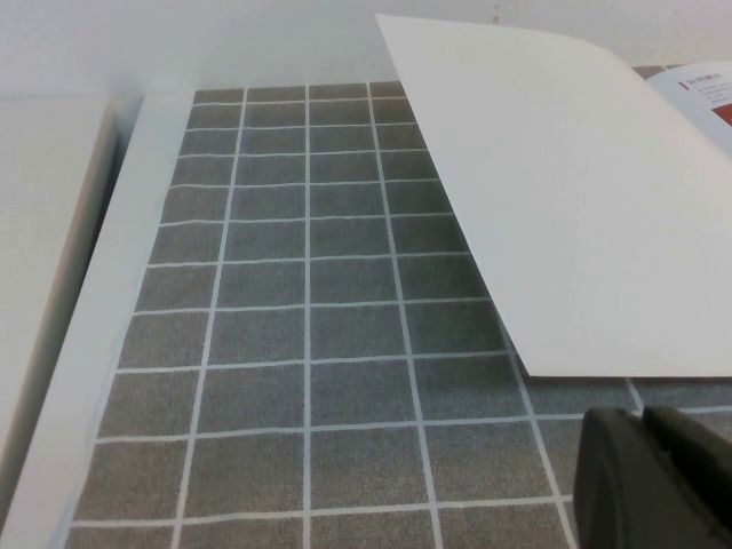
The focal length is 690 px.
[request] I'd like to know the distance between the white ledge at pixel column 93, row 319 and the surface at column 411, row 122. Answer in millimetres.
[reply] 292 mm
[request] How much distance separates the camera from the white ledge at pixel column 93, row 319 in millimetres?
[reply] 380 mm
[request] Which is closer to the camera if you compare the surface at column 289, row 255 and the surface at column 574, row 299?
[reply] the surface at column 574, row 299
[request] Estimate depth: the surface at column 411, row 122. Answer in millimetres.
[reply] 550 mm
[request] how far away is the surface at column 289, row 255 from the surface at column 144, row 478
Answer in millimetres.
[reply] 164 mm
